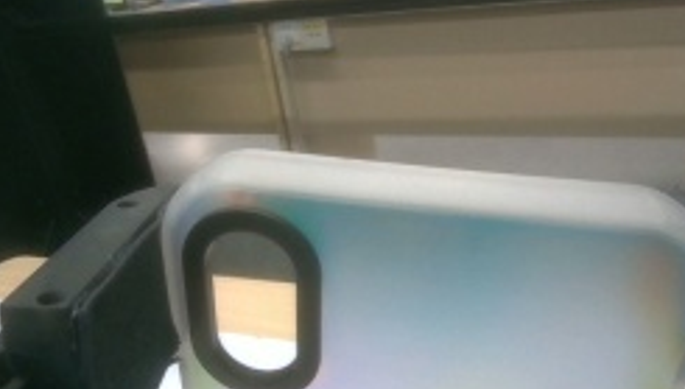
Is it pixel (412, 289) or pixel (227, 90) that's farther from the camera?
pixel (227, 90)
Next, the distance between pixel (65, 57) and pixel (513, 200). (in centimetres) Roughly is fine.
158 cm
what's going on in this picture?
a pale, iridescent phone case with a black-rimmed camera cutout is up close next to a black gripper part, with a beige panel and a small white box behind it.
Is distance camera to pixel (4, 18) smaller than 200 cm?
yes
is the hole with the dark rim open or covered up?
it's open and you can see right through it.
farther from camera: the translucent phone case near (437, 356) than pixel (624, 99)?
no
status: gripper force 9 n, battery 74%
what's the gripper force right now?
9 n
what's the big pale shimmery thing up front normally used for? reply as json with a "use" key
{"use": "protecting a phone from drops and scratches"}
